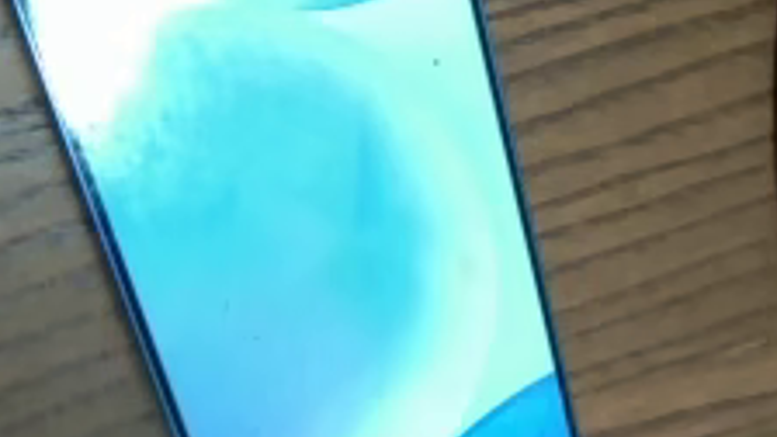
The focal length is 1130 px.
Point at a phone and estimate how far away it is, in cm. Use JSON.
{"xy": [254, 26], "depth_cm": 18.4}
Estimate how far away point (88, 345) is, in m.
0.193
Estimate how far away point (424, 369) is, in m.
0.213
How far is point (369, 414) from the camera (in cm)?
21.1
